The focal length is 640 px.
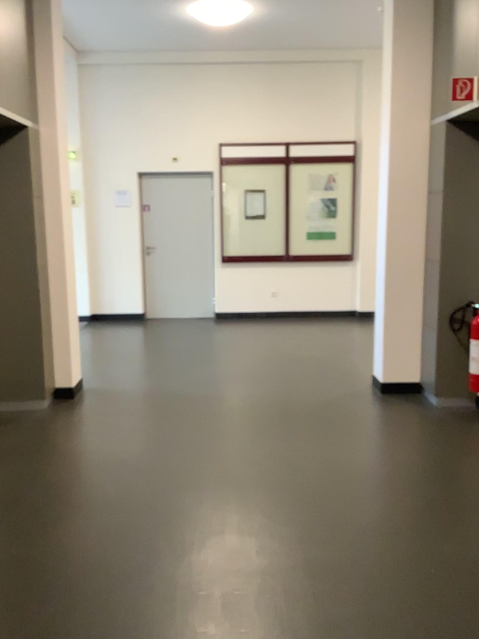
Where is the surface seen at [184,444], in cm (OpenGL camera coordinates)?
(-35, -79, -404)

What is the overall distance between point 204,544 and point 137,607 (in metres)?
0.50

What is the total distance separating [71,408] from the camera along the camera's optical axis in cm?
476

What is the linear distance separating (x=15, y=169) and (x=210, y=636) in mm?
3535

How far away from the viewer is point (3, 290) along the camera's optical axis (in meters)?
4.54

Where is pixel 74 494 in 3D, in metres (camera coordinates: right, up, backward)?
(-0.86, -0.92, -3.33)

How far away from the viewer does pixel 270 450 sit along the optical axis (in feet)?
12.9

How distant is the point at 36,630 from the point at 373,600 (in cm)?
124

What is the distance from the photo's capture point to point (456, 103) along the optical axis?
4.08 m

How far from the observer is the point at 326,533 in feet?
9.58

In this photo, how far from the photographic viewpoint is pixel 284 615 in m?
2.33

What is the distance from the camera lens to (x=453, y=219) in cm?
460

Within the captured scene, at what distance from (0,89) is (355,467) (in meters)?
3.19

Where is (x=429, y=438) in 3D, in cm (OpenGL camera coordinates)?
(123, -77, -413)

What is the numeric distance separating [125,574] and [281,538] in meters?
0.72

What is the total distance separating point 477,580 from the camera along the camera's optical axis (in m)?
2.55

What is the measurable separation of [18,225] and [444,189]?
307cm

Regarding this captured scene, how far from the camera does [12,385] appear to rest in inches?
181
